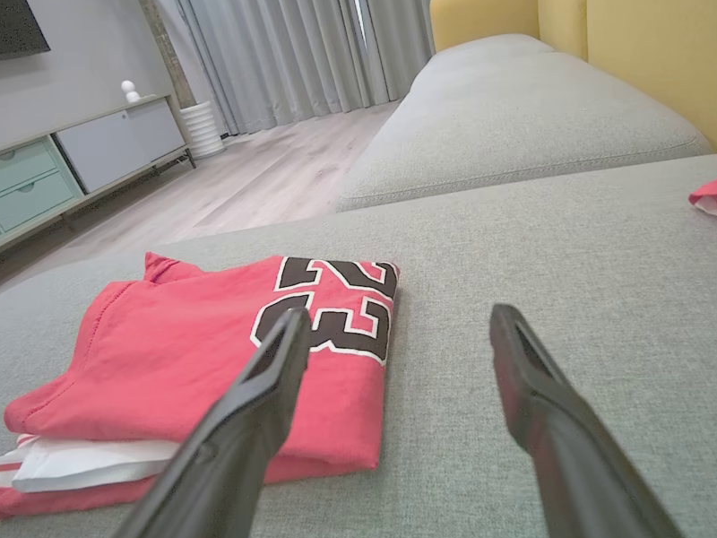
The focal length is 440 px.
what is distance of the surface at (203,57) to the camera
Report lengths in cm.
386.5 centimeters
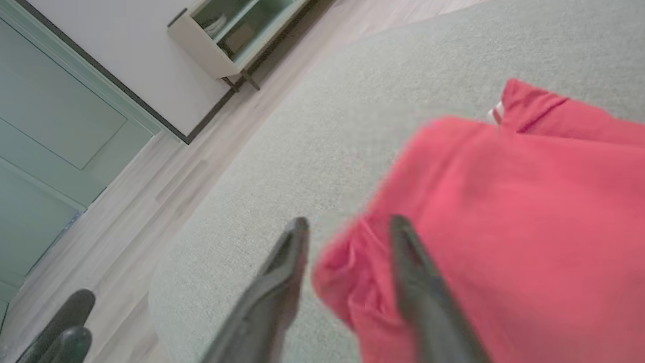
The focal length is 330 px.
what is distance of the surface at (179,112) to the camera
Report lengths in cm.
206.8 centimeters
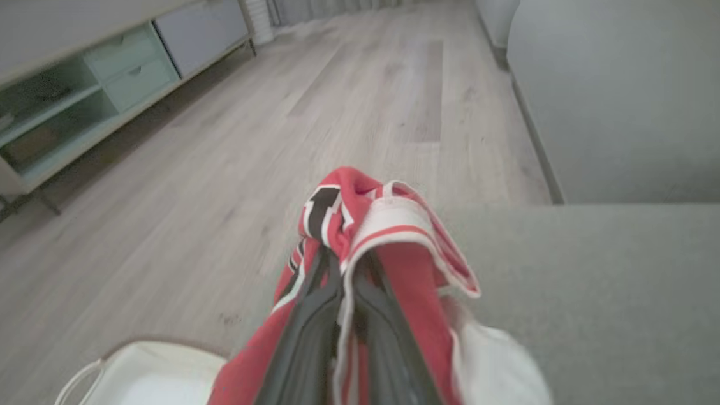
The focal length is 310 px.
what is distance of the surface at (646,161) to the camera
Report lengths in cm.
43.6 centimeters
